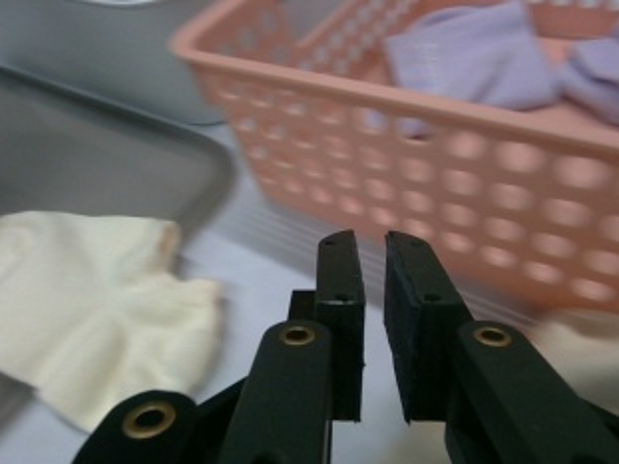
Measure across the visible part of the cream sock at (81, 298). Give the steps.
Physical span ≈ 8.0 cm
Edges: (28, 385), (132, 218)
Apparent span = √((132 − 28)² + (385 − 218)²) = 197 px
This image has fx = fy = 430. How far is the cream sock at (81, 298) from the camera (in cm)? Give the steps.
Distance = focal length × physical span / apparent span = 430 × 8.0 / 197 = 17.5 cm
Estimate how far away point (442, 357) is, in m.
0.077
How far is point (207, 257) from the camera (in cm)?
19.9
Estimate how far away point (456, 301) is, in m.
0.076
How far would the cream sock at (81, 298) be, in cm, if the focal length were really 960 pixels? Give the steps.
Distance = focal length × physical span / apparent span = 960 × 8.0 / 197 = 39.0 cm
